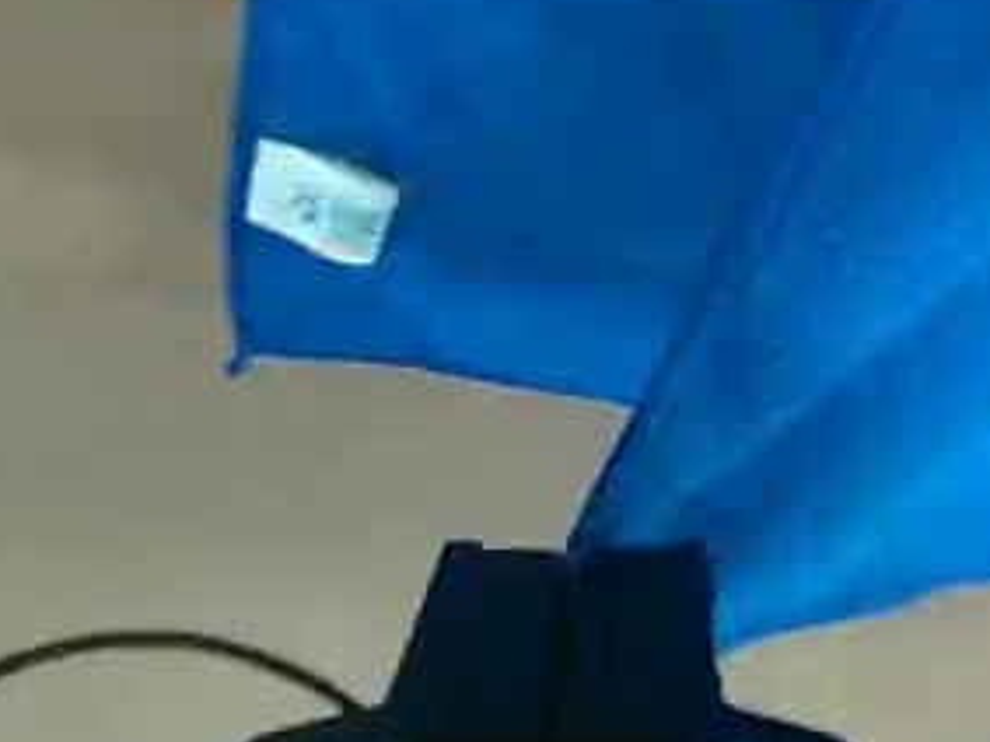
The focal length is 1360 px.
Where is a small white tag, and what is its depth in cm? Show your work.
Pixel: (327, 201)
Edges: (249, 182), (388, 229)
Span in pixels = √((388 - 249)² + (229 - 182)²) = 147 px
Real span ≈ 3.4 cm
Distance = focal length · real span / span in pixels = 1360 · 3.4 / 147 = 31.5 cm
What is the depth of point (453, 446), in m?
0.36
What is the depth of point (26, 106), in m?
0.31
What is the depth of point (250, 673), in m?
0.40
